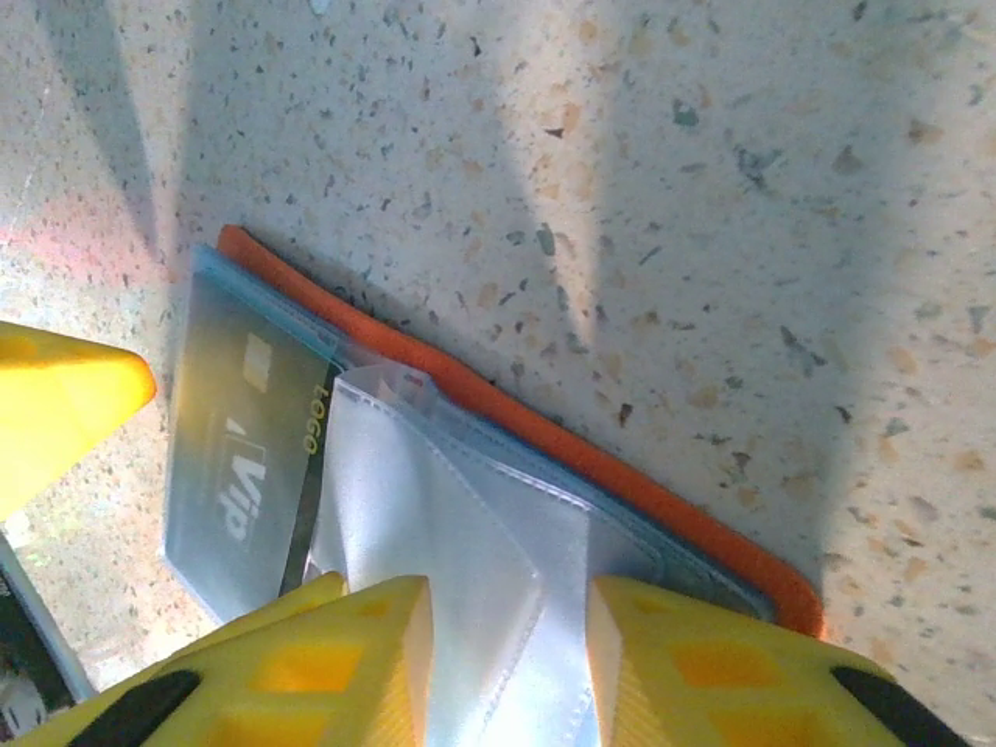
- To line up with the card at pixel x=234, y=450, should the gripper slide right or left?
= left
- I need the card at pixel x=234, y=450 at the holder at pixel x=512, y=413. Do I move it left or right in the picture?
= right
- Is it true that advancing the gripper 3cm would make its fingertips overshoot the card at pixel x=234, y=450? True or false?
= False.
